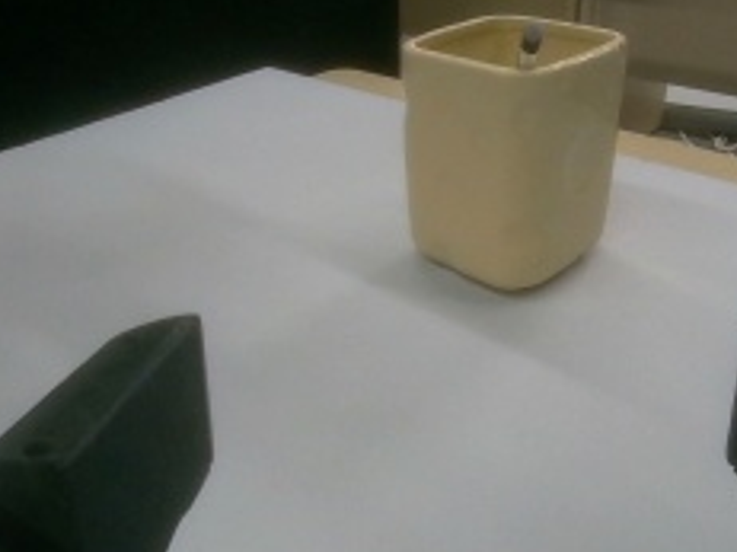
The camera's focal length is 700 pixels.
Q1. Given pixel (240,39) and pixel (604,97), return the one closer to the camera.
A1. pixel (604,97)

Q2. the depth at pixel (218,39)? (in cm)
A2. 103.6

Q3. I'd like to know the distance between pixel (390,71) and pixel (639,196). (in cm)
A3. 106.9

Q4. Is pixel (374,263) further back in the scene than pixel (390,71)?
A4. No

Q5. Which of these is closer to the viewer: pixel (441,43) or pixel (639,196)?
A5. pixel (441,43)

